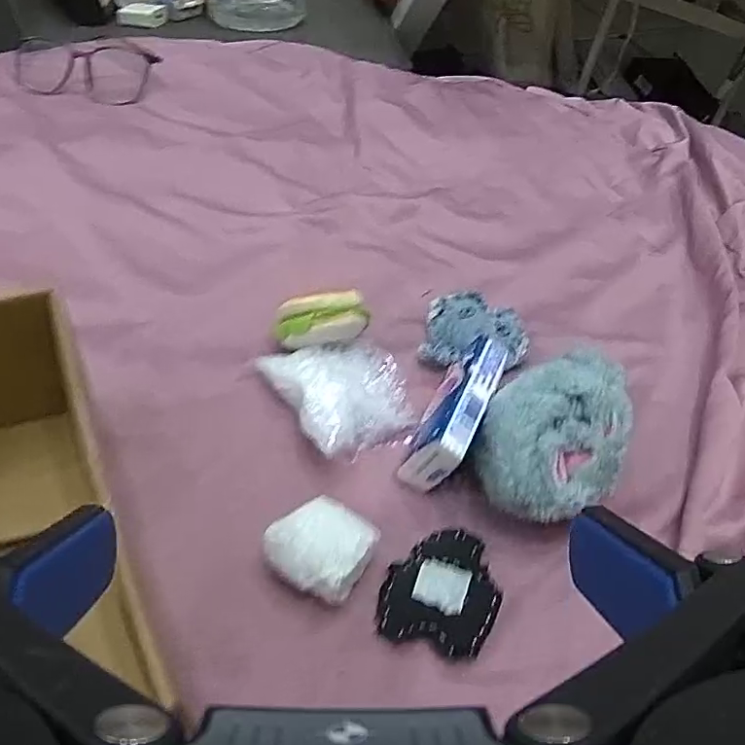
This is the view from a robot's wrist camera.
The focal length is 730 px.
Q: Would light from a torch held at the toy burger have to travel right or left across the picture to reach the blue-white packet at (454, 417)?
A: Right
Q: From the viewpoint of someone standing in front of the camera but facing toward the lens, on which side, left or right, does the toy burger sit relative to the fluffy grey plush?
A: Right
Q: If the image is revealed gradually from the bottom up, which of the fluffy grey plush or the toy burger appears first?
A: The fluffy grey plush
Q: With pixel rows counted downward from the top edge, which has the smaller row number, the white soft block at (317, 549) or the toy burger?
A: The toy burger
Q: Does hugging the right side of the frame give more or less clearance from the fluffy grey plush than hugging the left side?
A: Less
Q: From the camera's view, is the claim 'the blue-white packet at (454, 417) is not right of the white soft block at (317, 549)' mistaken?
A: Yes
